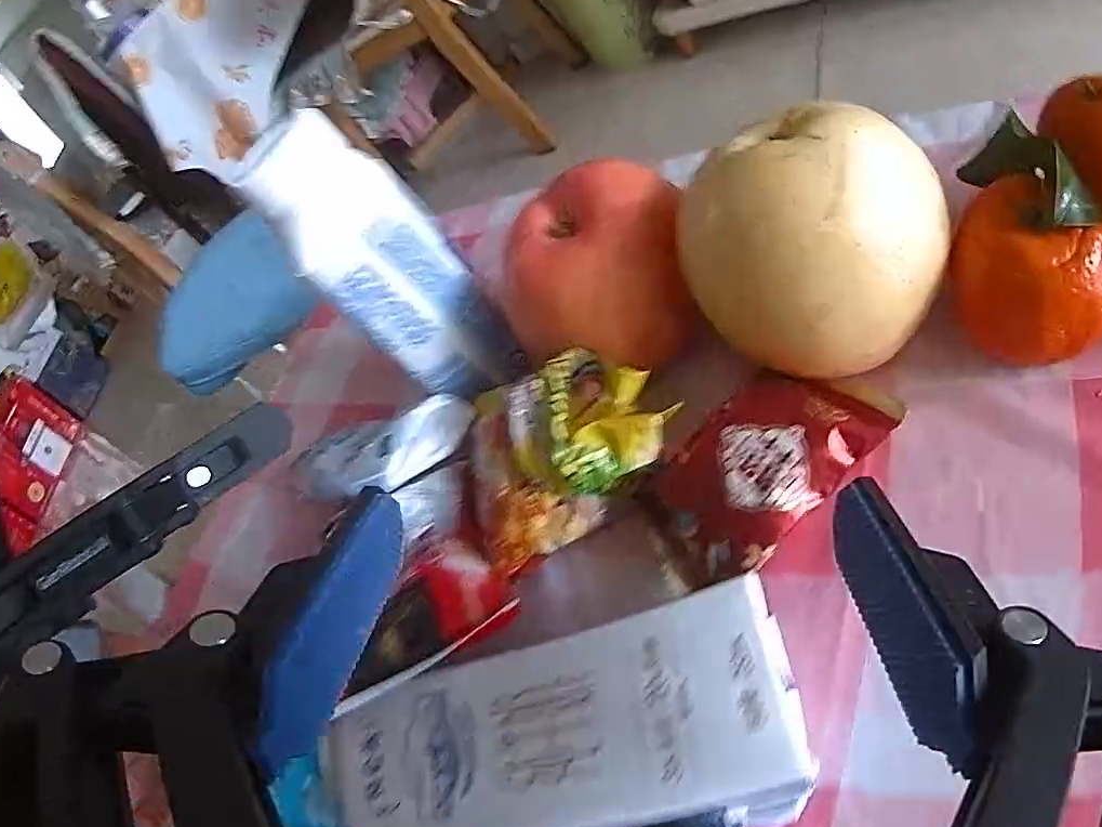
Splitting the photo down the middle, which half would be wrong to throw away if the red snack wrapper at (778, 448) is needed, right or left?
Answer:
right
Hit the red snack wrapper sideways toward the farthest side edge of the frame. Which way is that, right or left?
Answer:
left
